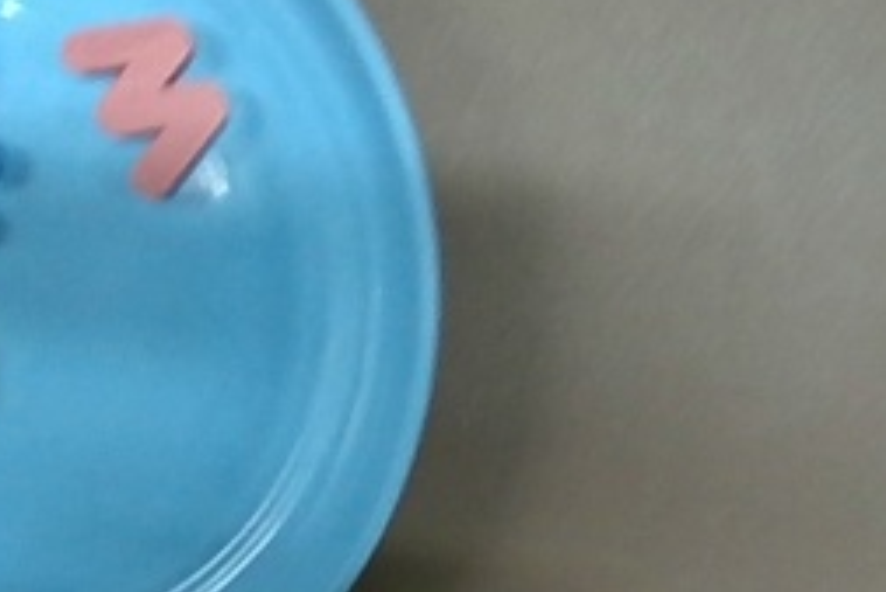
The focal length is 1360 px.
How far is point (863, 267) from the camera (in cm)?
25.5
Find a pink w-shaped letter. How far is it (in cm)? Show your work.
Location: (166, 110)
Endpoints: (118, 27), (193, 165)
Apparent size = √((193 − 118)² + (165 − 27)²) = 157 px
Physical size ≈ 3.0 cm
Distance = focal length × physical size ÷ apparent size = 1360 × 3.0 ÷ 157 = 26.0 cm
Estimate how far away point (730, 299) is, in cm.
25.9
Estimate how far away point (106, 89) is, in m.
0.26
